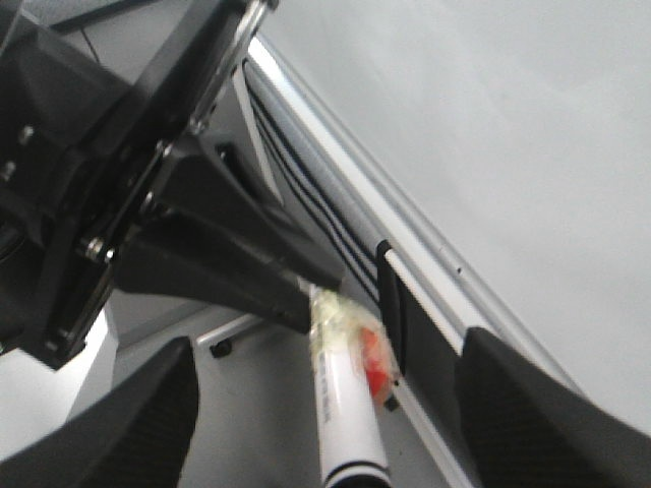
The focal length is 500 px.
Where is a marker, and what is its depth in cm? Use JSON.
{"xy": [345, 407], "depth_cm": 11.5}
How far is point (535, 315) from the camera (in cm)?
26.6
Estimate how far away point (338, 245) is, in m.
0.607
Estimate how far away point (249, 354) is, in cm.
128.7
